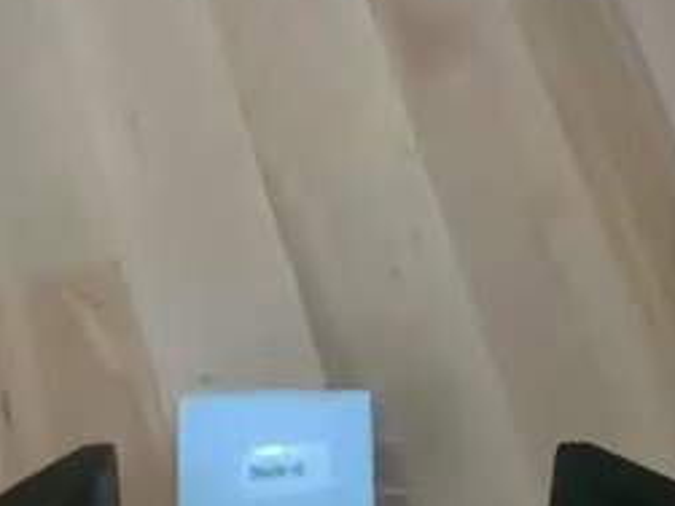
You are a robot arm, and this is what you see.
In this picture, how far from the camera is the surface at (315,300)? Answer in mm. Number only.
234
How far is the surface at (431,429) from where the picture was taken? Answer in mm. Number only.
230
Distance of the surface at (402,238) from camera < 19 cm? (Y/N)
N
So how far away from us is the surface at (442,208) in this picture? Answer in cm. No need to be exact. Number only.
25
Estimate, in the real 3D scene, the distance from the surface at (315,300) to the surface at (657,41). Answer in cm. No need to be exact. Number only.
13
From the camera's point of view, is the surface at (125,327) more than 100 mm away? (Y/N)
Y
